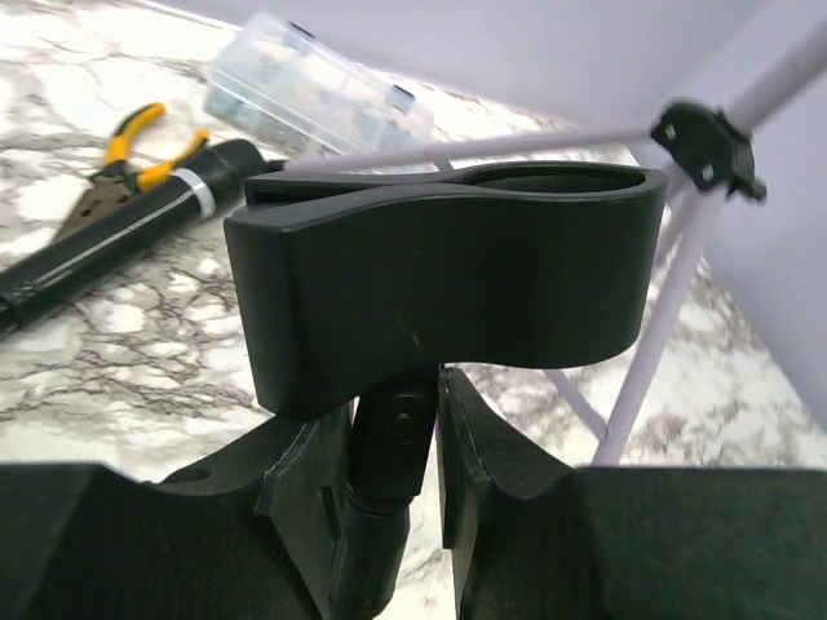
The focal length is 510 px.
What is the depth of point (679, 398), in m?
0.56
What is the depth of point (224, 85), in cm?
43.6
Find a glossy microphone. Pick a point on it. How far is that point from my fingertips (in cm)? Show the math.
Where the fingertips would meet: at (394, 380), depth ≈ 14.9 cm
Glossy microphone: at (49, 278), depth ≈ 27.4 cm
Forward = object depth - fingertip depth = 27.4 - 14.9 = 12.5 cm
Right of the fingertips ≈ -19.5 cm
Down from the fingertips ≈ -4.0 cm
Distance = √(forward² + right² + down²) = √(12.5² + (-19.5)² + (-4.0)²) = 23.5 cm
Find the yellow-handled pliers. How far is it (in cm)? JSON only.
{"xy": [116, 181], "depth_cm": 34.6}
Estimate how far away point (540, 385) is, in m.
0.46
